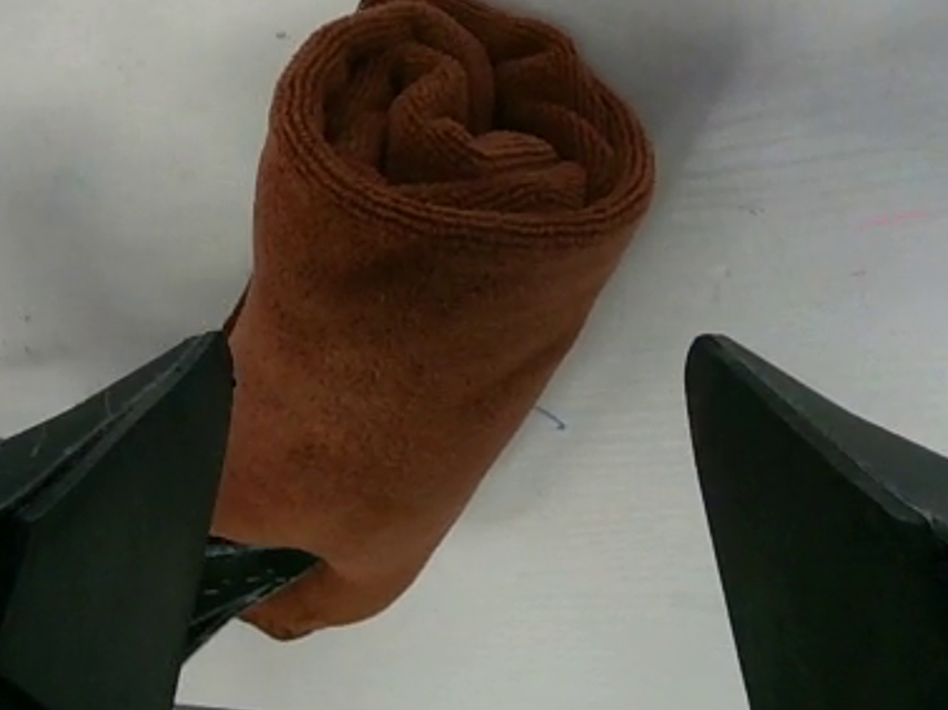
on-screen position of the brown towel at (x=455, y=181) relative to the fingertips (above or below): Above.
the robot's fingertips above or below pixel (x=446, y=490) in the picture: Above.
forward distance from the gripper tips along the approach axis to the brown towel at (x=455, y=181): 3.8 centimeters.
